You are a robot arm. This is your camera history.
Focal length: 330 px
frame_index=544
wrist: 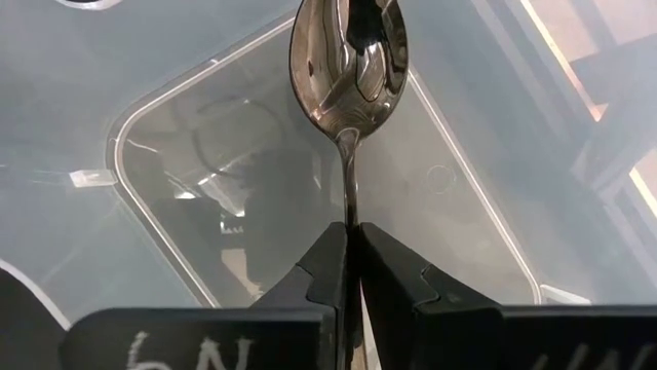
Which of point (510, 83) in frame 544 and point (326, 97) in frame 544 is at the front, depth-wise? That's point (326, 97) in frame 544.
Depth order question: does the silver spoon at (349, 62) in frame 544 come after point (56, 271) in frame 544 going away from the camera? no
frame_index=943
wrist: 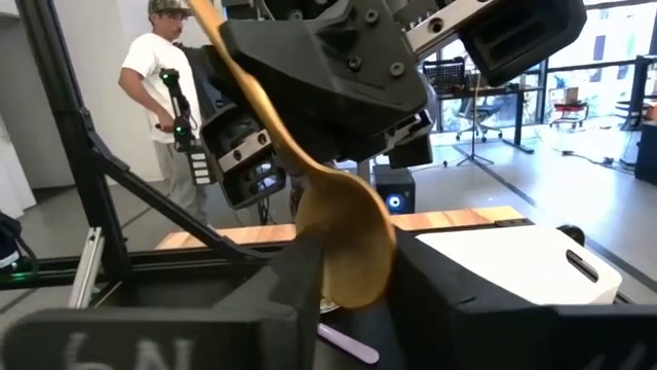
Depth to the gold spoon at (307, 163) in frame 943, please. The depth is 9.4 cm.
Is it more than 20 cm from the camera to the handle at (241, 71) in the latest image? no
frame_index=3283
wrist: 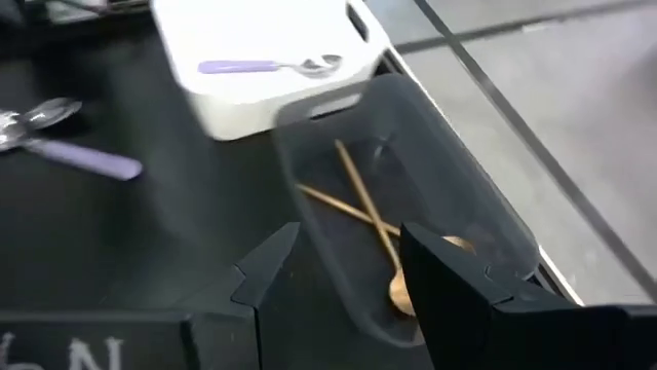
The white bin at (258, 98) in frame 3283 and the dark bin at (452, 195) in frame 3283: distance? I'd say 20.4 cm.
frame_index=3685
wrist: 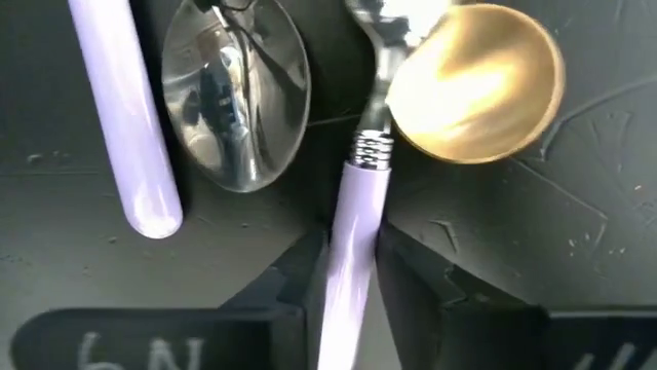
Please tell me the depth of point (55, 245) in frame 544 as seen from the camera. It's roughly 12.2 cm from the lens.
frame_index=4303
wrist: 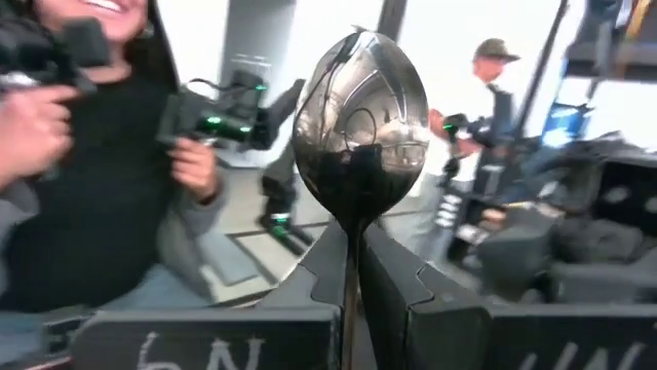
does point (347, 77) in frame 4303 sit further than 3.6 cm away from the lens yes
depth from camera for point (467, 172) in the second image It's 343.3 cm away.
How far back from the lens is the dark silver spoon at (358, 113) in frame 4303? It's 8.9 cm away.
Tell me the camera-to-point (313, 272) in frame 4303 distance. About 7.1 cm from the camera.
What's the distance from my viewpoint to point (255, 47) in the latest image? I'd say 383.6 cm.
